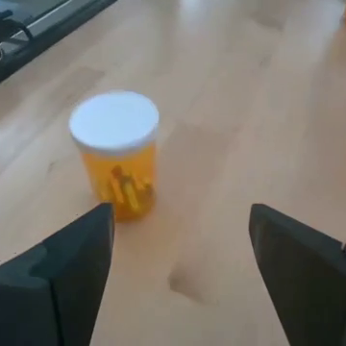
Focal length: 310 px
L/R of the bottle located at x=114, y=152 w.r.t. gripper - left
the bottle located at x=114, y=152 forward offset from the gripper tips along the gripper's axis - 0.042 m
